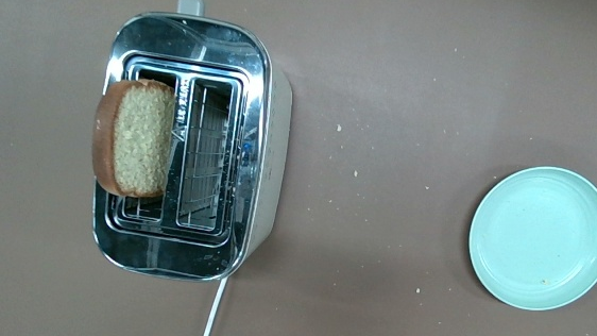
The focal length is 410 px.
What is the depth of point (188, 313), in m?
0.59
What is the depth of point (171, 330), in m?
0.59
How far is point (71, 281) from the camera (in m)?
0.58
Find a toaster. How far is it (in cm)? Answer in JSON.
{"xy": [194, 232], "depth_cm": 39.1}
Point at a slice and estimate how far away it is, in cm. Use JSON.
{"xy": [135, 110], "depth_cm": 35.4}
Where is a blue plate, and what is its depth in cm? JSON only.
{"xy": [542, 232], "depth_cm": 57.2}
